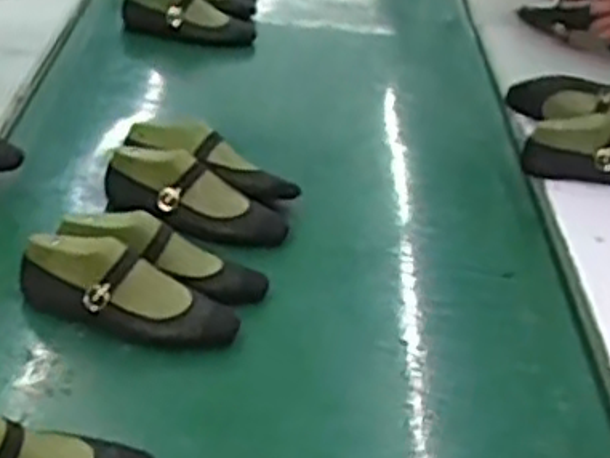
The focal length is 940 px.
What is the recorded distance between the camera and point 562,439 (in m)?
1.041

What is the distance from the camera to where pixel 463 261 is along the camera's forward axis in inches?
49.52

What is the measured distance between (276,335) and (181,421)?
195mm

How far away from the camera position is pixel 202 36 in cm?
188.7

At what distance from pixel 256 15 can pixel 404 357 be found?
1204 millimetres

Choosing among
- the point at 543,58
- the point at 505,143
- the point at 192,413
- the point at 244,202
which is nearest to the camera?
the point at 192,413

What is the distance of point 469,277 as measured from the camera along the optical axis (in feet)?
4.075

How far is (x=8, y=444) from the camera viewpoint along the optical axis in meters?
0.868

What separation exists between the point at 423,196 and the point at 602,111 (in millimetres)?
286

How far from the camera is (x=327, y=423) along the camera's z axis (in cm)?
103.6

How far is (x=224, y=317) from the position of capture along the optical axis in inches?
44.51

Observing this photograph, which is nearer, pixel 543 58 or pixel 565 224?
pixel 565 224

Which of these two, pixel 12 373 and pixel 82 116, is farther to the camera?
pixel 82 116

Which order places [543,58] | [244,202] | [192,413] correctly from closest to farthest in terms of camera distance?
[192,413]
[244,202]
[543,58]

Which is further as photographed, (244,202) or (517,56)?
(517,56)

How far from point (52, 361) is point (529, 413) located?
0.548 metres

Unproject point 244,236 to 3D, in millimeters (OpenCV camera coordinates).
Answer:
(-83, 10, 1275)

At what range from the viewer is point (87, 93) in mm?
1662

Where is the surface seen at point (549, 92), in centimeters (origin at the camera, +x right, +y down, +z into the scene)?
(36.1, -20.2, 139.0)

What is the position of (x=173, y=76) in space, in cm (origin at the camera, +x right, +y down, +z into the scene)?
(-27.4, -31.9, 194.6)

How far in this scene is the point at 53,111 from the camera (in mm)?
1582

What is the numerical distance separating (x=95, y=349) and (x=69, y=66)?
76.2 cm

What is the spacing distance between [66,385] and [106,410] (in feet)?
0.235
